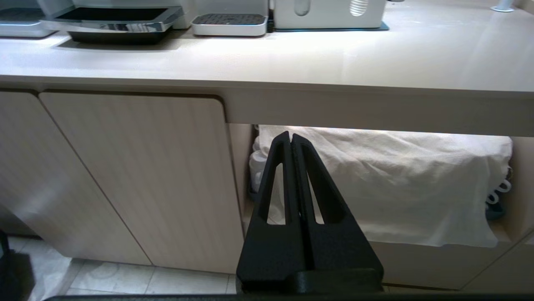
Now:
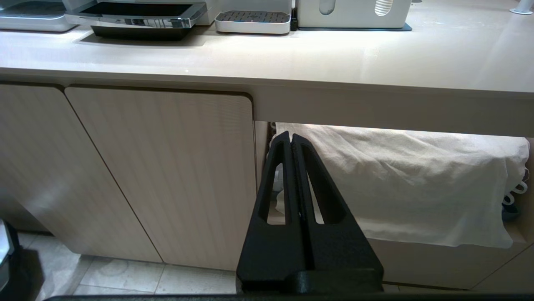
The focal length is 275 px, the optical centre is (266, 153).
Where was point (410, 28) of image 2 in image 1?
[388, 28]
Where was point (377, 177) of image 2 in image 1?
[359, 177]
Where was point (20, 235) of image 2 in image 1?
[11, 239]
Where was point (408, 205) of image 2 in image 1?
[392, 206]
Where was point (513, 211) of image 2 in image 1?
[498, 210]
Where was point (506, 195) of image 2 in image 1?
[490, 194]
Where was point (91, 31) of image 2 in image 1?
[69, 37]
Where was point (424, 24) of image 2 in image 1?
[403, 23]
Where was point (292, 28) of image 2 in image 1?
[268, 30]
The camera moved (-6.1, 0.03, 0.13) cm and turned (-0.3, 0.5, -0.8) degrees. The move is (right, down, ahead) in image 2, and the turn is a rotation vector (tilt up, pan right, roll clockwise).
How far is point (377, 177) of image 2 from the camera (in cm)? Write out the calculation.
In image 1: (359, 177)
Lens distortion: small
Corrected for the turn = (359, 177) rotated by (0.3, -0.5, 0.8) degrees = (356, 177)
Parallax in x = 356 - 377 = -21 px
Pixels from centre = 356 - 266 = 90 px
Depth = (focal length × move right - pixels from centre × move ahead) / parallax = (275 × (-6.1) - 90 × 0.13) / (-21) = (-1677.5 - 11.7) / (-21) = -1689.2 / (-21) = 80.4 cm
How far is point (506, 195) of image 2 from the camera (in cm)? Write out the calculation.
In image 1: (490, 194)
Lens distortion: small
Corrected for the turn = (490, 194) rotated by (0.3, -0.5, 0.8) degrees = (485, 195)
Parallax in x = 485 - 506 = -21 px
Pixels from centre = 485 - 266 = 219 px
Depth = (focal length × move right - pixels from centre × move ahead) / parallax = (275 × (-6.1) - 219 × 0.13) / (-21) = (-1677.5 - 28.47) / (-21) = -1705.97 / (-21) = 81.2 cm
